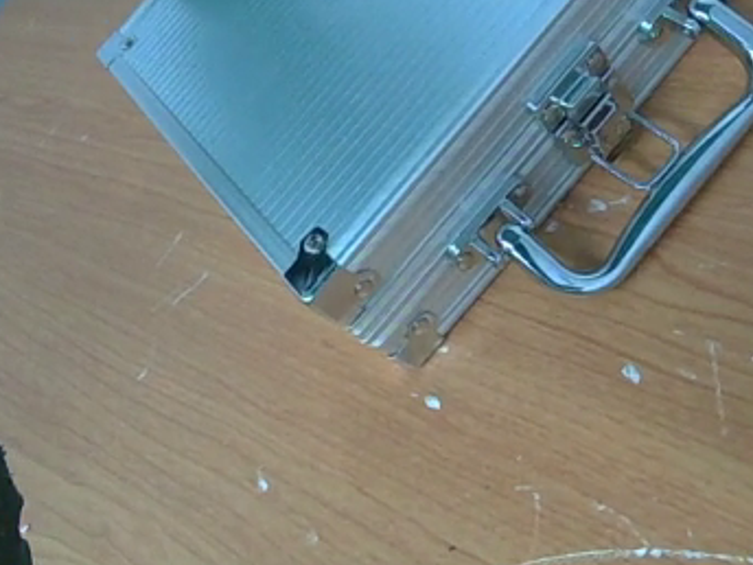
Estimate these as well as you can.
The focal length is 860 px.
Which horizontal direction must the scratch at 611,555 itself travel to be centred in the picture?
left
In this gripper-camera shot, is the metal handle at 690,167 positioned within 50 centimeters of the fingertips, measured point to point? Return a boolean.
true
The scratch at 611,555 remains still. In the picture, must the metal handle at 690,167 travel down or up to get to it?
down
